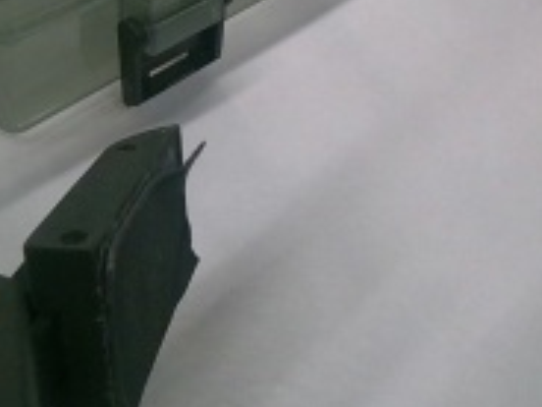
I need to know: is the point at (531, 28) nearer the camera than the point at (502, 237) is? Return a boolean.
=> False
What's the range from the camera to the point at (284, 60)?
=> Close to 167 mm.
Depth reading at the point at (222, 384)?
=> I'd say 124 mm.
